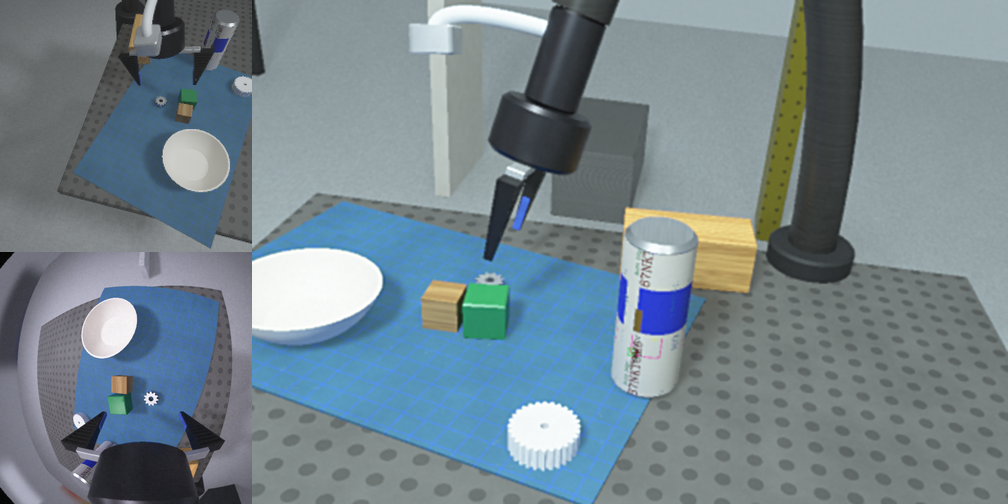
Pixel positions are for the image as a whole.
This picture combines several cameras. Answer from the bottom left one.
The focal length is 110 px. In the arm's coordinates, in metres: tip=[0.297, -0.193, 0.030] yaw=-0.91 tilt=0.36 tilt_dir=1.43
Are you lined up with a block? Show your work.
Block: at (120, 403)
Where the gripper would land: (150, 403)
Gap right in the image ≈ -0.045 m
Gap up in the image ≈ 0.006 m
Image right, in the arm's axes = (cos(yaw), sin(yaw)) = (cos(-0.91), sin(-0.91)) = (0.614, -0.790)
Image up, in the arm's axes = (-sin(yaw), cos(yaw)) = (0.790, 0.614)
Move = gap right * image right + gap up * image up = -0.045 * (0.614, -0.790) + 0.006 * (0.790, 0.614) = (-0.023, 0.039) m
Goal = tip + move = (0.297, -0.193) + (-0.023, 0.039) = (0.274, -0.154) m
Length of the move = sqrt((-0.023)^2 + 0.039^2) = 0.045 m
Lined up (within 0.02 m)? 0.045 >= 0.02, so no
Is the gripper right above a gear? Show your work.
Gear: at (150, 399)
Where the gripper would land: (150, 403)
Gap right in the image ≈ 0.001 m
Gap up in the image ≈ 0.009 m
Image right, in the arm's axes = (cos(yaw), sin(yaw)) = (cos(-0.91), sin(-0.91)) = (0.614, -0.790)
Image up, in the arm's axes = (-sin(yaw), cos(yaw)) = (0.790, 0.614)
Move = gap right * image right + gap up * image up = 0.001 * (0.614, -0.790) + 0.009 * (0.790, 0.614) = (0.008, 0.005) m
Goal = tip + move = (0.297, -0.193) + (0.008, 0.005) = (0.305, -0.188) m
Length of the move = sqrt(0.008^2 + 0.005^2) = 0.009 m
Lined up (within 0.02 m)? 0.009 < 0.02, so yes
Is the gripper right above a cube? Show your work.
Cube: at (121, 383)
Where the gripper would land: (150, 403)
Gap right in the image ≈ -0.043 m
Gap up in the image ≈ 0.040 m
Image right, in the arm's axes = (cos(yaw), sin(yaw)) = (cos(-0.91), sin(-0.91)) = (0.614, -0.790)
Image up, in the arm's axes = (-sin(yaw), cos(yaw)) = (0.790, 0.614)
Move = gap right * image right + gap up * image up = -0.043 * (0.614, -0.790) + 0.040 * (0.790, 0.614) = (0.005, 0.059) m
Goal = tip + move = (0.297, -0.193) + (0.005, 0.059) = (0.302, -0.134) m
Length of the move = sqrt(0.005^2 + 0.059^2) = 0.059 m
Lined up (within 0.02 m)? 0.059 >= 0.02, so no
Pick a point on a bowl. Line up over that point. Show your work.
Bowl: at (108, 327)
Where the gripper would land: (150, 403)
Gap right in the image ≈ -0.088 m
Gap up in the image ≈ 0.156 m
Image right, in the arm's axes = (cos(yaw), sin(yaw)) = (cos(-0.91), sin(-0.91)) = (0.614, -0.790)
Image up, in the arm's axes = (-sin(yaw), cos(yaw)) = (0.790, 0.614)
Move = gap right * image right + gap up * image up = -0.088 * (0.614, -0.790) + 0.156 * (0.790, 0.614) = (0.069, 0.165) m
Goal = tip + move = (0.297, -0.193) + (0.069, 0.165) = (0.366, -0.028) m
Length of the move = sqrt(0.069^2 + 0.165^2) = 0.179 m
Lined up already (within 0.02 m)? 0.179 >= 0.02, so no
